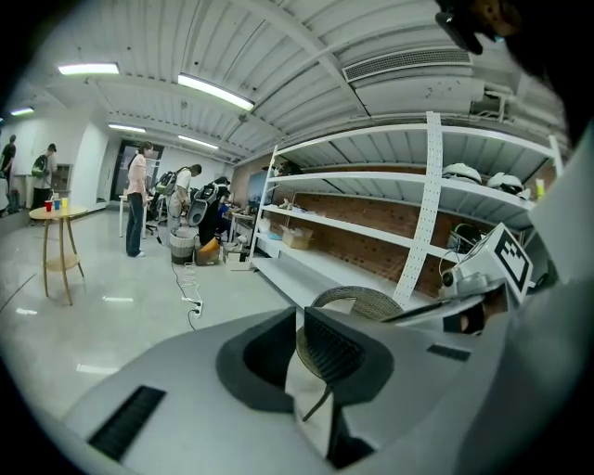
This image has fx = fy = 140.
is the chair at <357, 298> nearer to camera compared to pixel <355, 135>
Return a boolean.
True
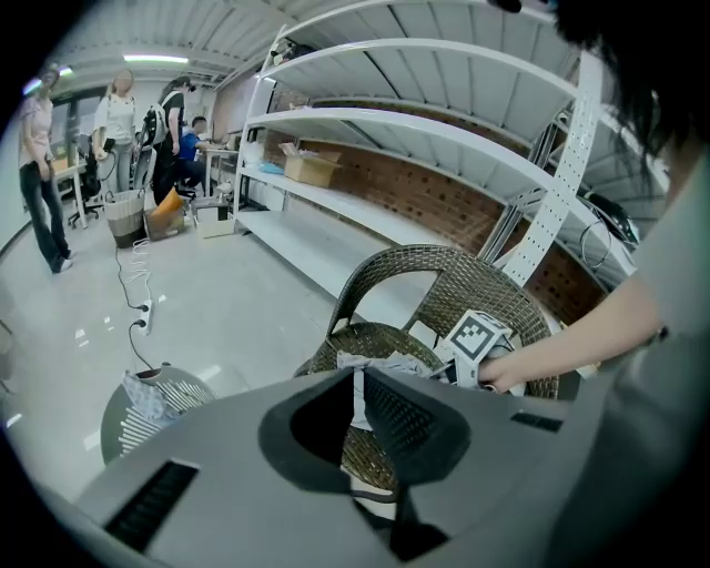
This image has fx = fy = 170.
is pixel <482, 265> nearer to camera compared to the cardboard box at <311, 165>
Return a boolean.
True
